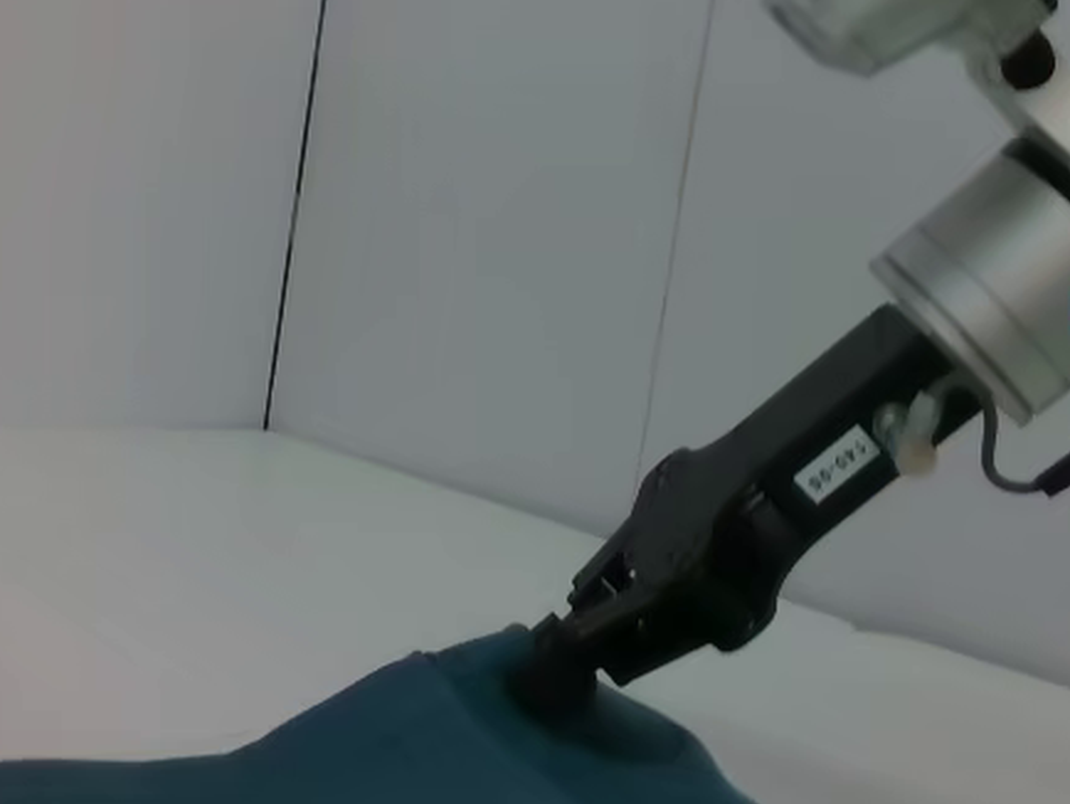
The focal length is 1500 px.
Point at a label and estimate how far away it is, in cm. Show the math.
Pixel: (856, 447)
Opposite edges: (805, 491), (870, 438)
Apparent size = sqrt((870 - 805)^2 + (491 - 438)^2) = 84 px
Actual size: about 2.7 cm
Depth = focal length * actual size / apparent size = 1500 * 2.7 / 84 = 48.2 cm
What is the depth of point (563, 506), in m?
1.08
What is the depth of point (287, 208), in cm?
129.3
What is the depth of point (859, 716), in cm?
70.4
